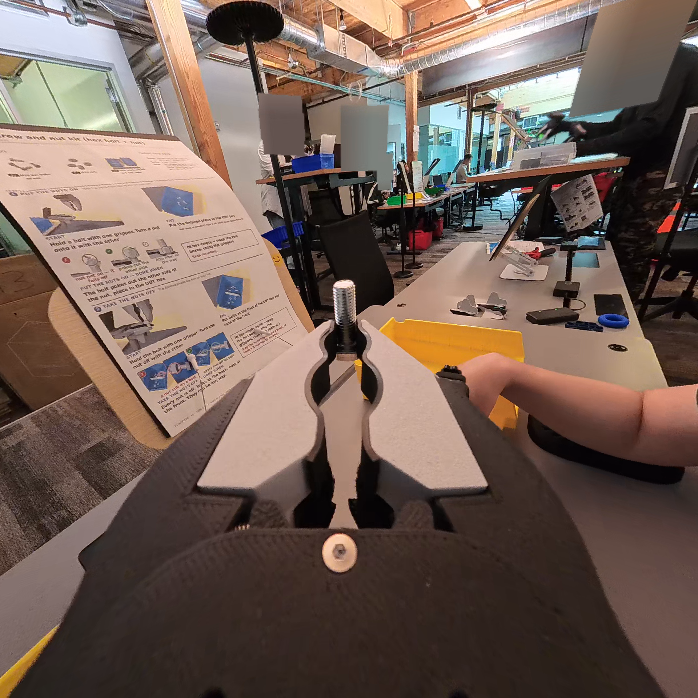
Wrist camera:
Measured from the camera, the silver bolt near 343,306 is 129 mm away.
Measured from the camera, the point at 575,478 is 419 mm away.
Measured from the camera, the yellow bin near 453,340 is 662 mm away.
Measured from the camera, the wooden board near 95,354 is 336 mm away.
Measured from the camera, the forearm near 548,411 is 400 mm away.
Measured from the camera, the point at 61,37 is 2619 mm away.
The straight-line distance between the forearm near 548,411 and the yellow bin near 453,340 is 285 mm.
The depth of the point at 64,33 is 2625 mm.
